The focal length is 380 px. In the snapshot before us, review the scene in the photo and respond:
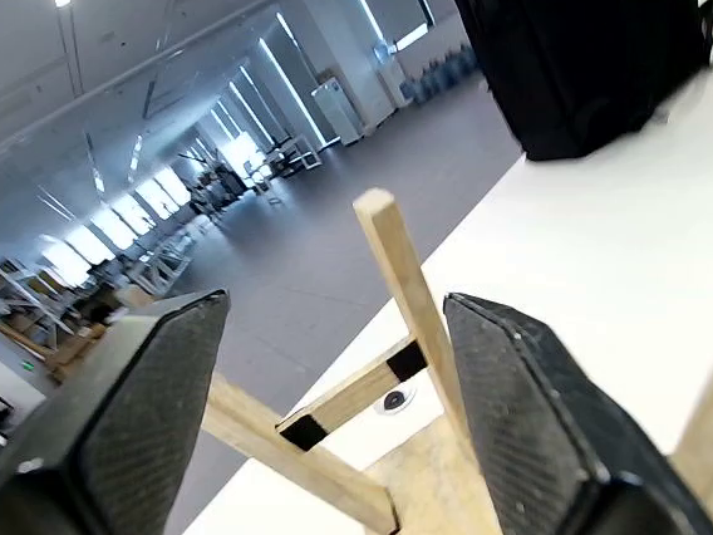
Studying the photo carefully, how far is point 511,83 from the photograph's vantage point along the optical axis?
632mm

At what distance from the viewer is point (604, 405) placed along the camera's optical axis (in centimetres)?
5.6

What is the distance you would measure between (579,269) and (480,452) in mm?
405

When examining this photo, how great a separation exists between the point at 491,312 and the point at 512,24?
62.6 centimetres

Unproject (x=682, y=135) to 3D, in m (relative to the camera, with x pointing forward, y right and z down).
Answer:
(0.518, 0.429, -0.174)

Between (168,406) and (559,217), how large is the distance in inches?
21.82

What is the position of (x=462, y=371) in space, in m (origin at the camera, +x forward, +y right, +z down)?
(0.091, 0.026, 0.025)

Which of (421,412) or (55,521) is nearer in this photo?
(55,521)

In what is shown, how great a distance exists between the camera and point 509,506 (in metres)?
0.068

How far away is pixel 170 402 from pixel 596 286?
1.375ft

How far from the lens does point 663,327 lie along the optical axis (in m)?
0.311

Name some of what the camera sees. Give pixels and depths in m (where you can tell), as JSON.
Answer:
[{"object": "crossbar", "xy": [348, 394], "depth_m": 0.245}, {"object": "small round disc", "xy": [391, 402]}]

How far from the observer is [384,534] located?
27.8 centimetres

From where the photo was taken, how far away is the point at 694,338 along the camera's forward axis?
289 millimetres

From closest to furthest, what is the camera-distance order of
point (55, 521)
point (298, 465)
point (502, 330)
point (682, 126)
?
point (55, 521)
point (502, 330)
point (298, 465)
point (682, 126)

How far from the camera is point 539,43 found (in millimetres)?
555

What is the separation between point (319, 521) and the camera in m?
0.346
